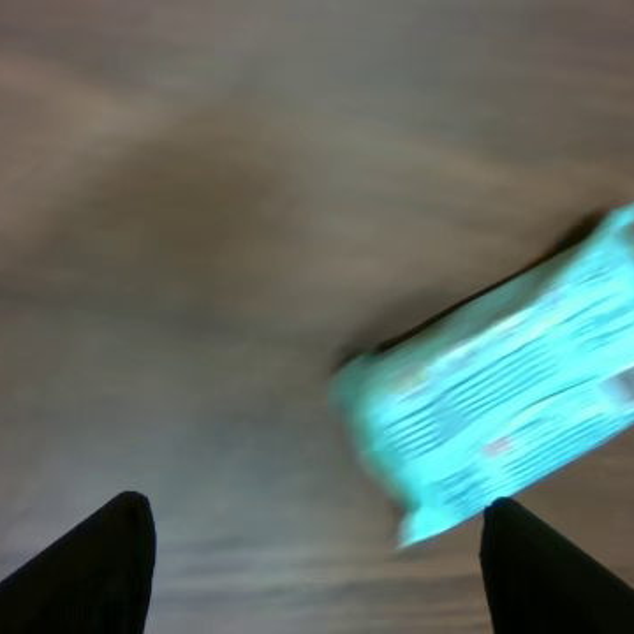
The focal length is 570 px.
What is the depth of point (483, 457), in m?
0.200
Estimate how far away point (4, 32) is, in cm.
17.9
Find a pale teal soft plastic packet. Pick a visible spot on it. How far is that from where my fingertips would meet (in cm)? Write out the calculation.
Where the fingertips would meet: at (321, 524), depth ≈ 9.5 cm
Pale teal soft plastic packet: at (522, 381), depth ≈ 19.5 cm
Ahead = object depth − fingertip depth = 19.5 − 9.5 = 10.0 cm
Right of the fingertips ≈ 6.8 cm
Down from the fingertips ≈ -1.2 cm
Total distance = √(ahead² + right² + down²) = √(10.0² + 6.8² + (-1.2)²) = 12.2 cm
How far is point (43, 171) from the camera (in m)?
0.190
